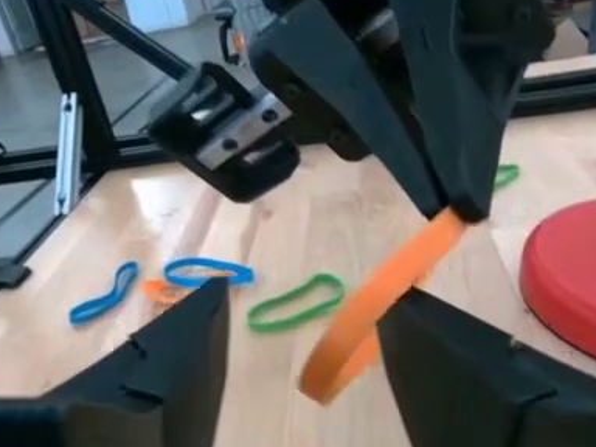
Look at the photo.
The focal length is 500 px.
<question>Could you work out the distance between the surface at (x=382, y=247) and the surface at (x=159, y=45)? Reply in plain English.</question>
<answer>Estimated: 35.1 centimeters.</answer>
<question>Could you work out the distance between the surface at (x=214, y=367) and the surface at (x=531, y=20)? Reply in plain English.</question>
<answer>Estimated: 12.5 centimeters.</answer>
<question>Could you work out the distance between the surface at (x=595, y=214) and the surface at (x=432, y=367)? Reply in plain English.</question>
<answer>Estimated: 30.8 centimeters.</answer>
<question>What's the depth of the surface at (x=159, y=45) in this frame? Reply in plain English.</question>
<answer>It's roughly 55.4 centimeters from the lens.</answer>
